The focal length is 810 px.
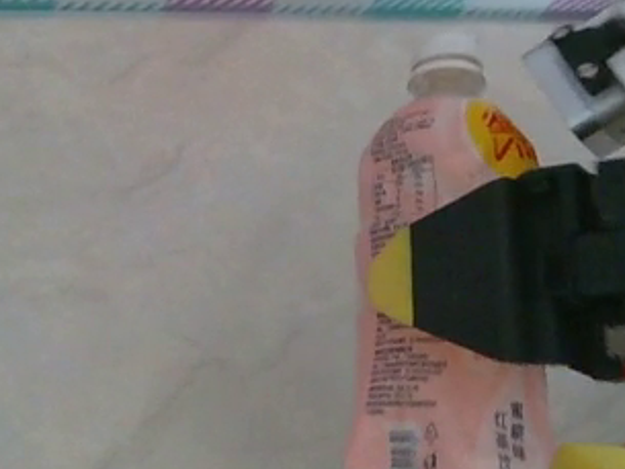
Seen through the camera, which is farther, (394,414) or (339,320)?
(339,320)

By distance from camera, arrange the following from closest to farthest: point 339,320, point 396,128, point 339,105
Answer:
point 396,128 < point 339,320 < point 339,105

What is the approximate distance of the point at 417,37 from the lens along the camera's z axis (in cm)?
65.7

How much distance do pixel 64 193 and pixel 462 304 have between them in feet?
0.914

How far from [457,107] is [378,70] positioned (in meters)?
0.306

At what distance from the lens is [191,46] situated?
1.875ft

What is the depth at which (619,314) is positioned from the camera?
27.1 cm

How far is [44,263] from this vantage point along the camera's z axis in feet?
1.447

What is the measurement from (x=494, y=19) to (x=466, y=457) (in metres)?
0.537

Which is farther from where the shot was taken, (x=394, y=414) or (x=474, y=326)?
(x=394, y=414)

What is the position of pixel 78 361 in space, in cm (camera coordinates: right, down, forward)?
(-12.4, 6.8, 41.9)

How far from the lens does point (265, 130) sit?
0.550 m

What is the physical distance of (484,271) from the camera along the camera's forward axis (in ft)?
0.904

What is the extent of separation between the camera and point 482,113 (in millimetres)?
322

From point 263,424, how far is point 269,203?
0.146m

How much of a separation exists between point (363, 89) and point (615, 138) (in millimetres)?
313

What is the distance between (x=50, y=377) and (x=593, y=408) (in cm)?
31.9

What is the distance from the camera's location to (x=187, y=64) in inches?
22.09

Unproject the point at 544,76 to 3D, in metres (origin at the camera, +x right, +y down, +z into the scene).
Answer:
(0.083, -0.058, 0.305)

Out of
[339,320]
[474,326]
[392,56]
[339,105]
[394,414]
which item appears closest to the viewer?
[474,326]

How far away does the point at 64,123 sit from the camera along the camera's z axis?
498 mm

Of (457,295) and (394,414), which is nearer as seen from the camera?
(457,295)

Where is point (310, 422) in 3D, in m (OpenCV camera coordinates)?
(-0.002, 0.101, 0.447)
